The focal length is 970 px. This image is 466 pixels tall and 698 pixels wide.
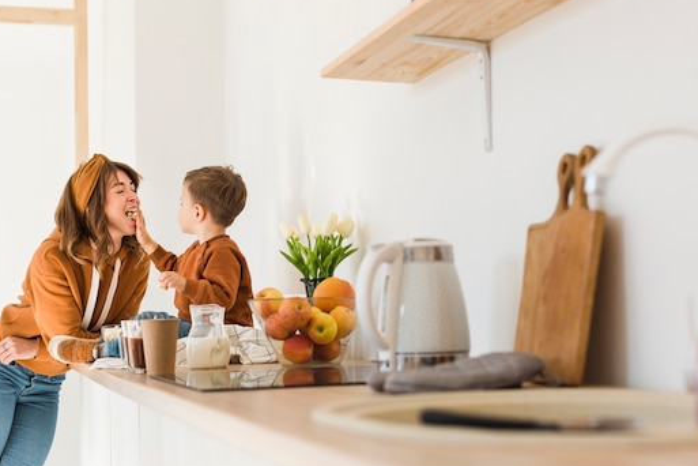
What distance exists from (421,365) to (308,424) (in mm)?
485

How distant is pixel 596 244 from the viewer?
1.25 meters

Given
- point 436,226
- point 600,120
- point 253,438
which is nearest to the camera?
point 253,438

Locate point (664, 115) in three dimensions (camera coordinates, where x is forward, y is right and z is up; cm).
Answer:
(119, 39, 14)

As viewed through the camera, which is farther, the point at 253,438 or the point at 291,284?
the point at 291,284

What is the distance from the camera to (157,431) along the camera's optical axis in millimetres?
2464

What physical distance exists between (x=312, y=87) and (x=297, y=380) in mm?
1212

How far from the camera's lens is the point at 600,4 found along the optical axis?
4.35 feet

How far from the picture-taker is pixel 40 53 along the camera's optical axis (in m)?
4.58

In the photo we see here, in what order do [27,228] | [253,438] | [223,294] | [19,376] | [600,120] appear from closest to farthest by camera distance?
[253,438] < [600,120] < [223,294] < [19,376] < [27,228]

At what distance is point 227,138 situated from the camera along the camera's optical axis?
3378 millimetres

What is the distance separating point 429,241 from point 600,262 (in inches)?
9.8

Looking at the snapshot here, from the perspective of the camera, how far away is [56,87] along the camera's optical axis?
4.71 metres

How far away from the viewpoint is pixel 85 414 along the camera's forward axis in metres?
3.95

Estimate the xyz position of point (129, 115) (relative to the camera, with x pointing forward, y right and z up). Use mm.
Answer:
(3452, -777, 418)

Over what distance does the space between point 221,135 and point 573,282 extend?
2305mm

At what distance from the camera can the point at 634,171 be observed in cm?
125

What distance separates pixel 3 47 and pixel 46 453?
2182 millimetres

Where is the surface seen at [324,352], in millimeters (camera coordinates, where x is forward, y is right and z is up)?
(1856, -47, -227)

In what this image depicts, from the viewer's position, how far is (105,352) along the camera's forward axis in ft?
7.33

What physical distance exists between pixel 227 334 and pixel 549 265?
94cm

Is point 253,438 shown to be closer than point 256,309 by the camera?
Yes

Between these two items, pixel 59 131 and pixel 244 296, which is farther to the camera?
pixel 59 131
